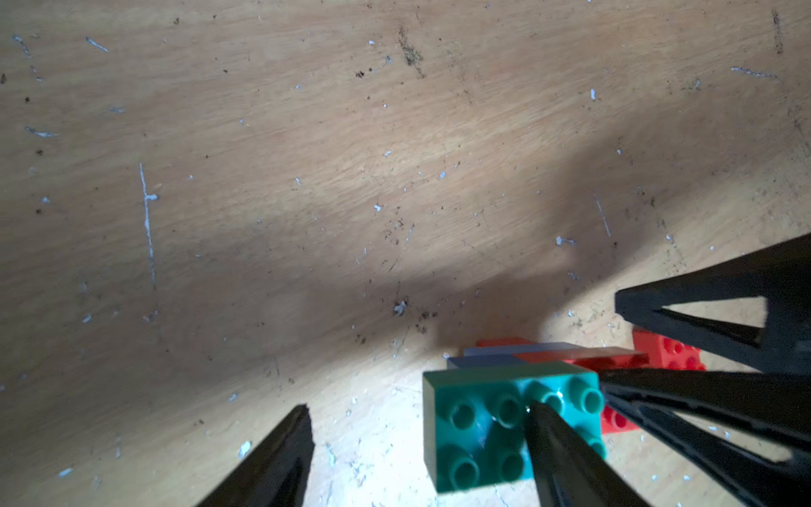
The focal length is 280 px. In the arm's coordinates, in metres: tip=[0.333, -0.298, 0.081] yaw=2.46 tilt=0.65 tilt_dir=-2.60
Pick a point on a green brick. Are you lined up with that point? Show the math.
Green brick: pixel (474, 400)
Where the gripper would land if it went straight down: (415, 417)
Error right in the picture ≈ 0.015 m
Error up in the picture ≈ 0.008 m
Picture right, in the arm's axes = (cos(yaw), sin(yaw)) = (cos(2.46), sin(2.46)) = (-0.777, 0.630)
Picture up, in the arm's axes = (-sin(yaw), cos(yaw)) = (-0.630, -0.777)
Move = error right × picture right + error up × picture up = 0.015 × (-0.777, 0.630) + 0.008 × (-0.630, -0.777) = (-0.017, 0.003) m
Target = tip + move = (0.333, -0.298) + (-0.017, 0.003) = (0.316, -0.295) m
Length of the move = √((-0.017)² + 0.003²) = 0.017 m
Lined up (within 0.02 m)? 0.017 < 0.02, so yes
